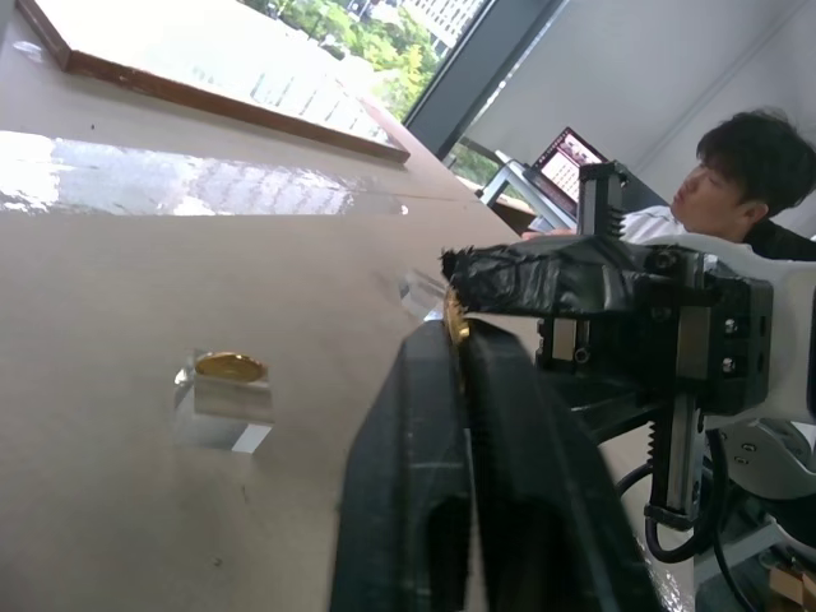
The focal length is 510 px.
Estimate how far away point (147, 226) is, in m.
0.24
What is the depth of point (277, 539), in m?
0.16
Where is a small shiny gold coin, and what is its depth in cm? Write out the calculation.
Position in the image: (231, 366)
Edges: (197, 360), (265, 372)
Span in pixels = √((265 − 197)² + (372 − 360)²) = 69 px
True span ≈ 2.4 cm
Distance from the camera = focal length × true span / span in pixels = 510 × 2.4 / 69 = 17.7 cm
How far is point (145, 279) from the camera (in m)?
0.21
